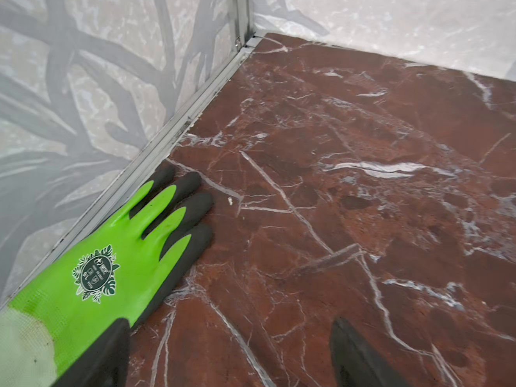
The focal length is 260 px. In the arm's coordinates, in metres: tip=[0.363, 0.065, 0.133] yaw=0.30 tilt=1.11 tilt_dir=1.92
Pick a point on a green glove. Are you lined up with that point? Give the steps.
Green glove: at (111, 279)
Where the gripper would land if lowered straight down: (243, 363)
Offset right in the picture ≈ -0.108 m
Offset up in the picture ≈ 0.054 m
Picture right, in the arm's axes = (cos(yaw), sin(yaw)) = (cos(0.30), sin(0.30)) = (0.955, 0.296)
Picture up, in the arm's axes = (-sin(yaw), cos(yaw)) = (-0.296, 0.955)
Move = offset right · picture right + offset up · picture up = -0.108 · (0.955, 0.296) + 0.054 · (-0.296, 0.955) = (-0.119, 0.020) m
New position = tip + move = (0.363, 0.065) + (-0.119, 0.020) = (0.244, 0.085) m
Distance to move = √((-0.119)² + 0.020²) = 0.121 m
Lined up (within 0.02 m)? 0.121 ≥ 0.02, so no
